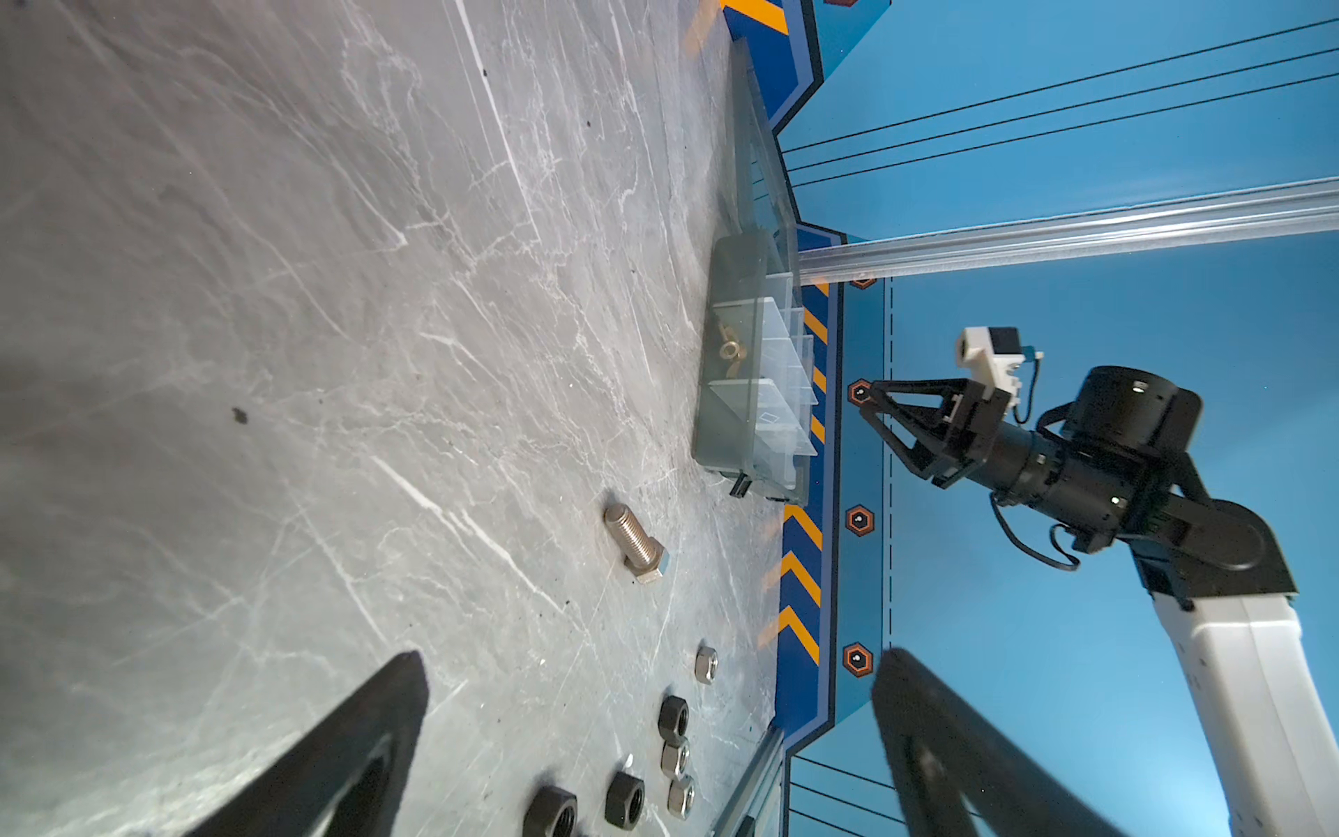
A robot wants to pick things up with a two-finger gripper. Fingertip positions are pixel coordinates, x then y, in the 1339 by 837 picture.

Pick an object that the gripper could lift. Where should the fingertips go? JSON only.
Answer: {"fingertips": [[616, 579], [644, 520]]}

